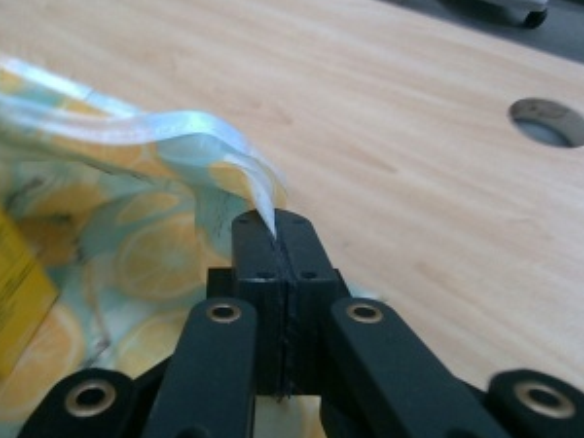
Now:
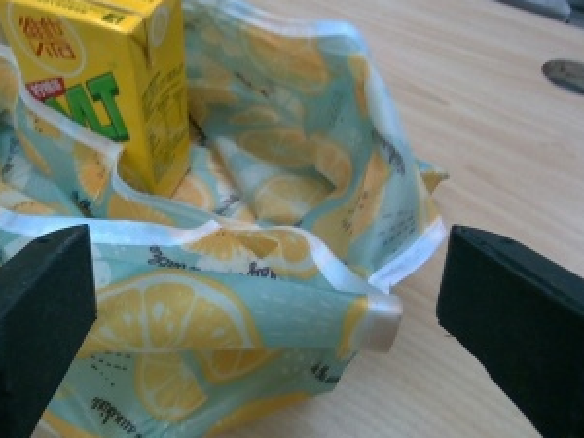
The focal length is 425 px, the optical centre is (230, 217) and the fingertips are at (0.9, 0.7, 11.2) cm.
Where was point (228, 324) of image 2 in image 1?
out of view
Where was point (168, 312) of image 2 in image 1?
out of view
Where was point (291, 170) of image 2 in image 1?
[176, 300]
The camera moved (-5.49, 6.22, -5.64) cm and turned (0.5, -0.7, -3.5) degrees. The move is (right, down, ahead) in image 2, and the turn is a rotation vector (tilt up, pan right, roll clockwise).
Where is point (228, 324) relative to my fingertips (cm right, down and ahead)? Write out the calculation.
Match in image 1: out of view, so can't triangulate
Depth ≈ 12.6 cm
Right of the camera = (x − centre x) × depth / focal length = (228 − 230) × 12.6 / 425 = -0.1 cm
Down from the camera = (y − centre y) × depth / focal length = (324 − 217) × 12.6 / 425 = 3.2 cm
From the fingertips = (right, down, depth) − fingertips = (-0.1, 3.2, 12.6) − (0.9, 0.7, 11.2) = (-1.0, 2.5, 1.4) cm
Between the fingers? no
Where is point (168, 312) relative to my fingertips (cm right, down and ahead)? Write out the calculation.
Match in image 1: out of view, so can't triangulate
Depth ≈ 12.8 cm
Right of the camera = (x − centre x) × depth / focal length = (168 − 230) × 12.8 / 425 = -1.9 cm
Down from the camera = (y − centre y) × depth / focal length = (312 − 217) × 12.8 / 425 = 2.9 cm
From the fingertips = (right, down, depth) − fingertips = (-1.9, 2.9, 12.8) − (0.9, 0.7, 11.2) = (-2.8, 2.2, 1.6) cm
Between the fingers? no
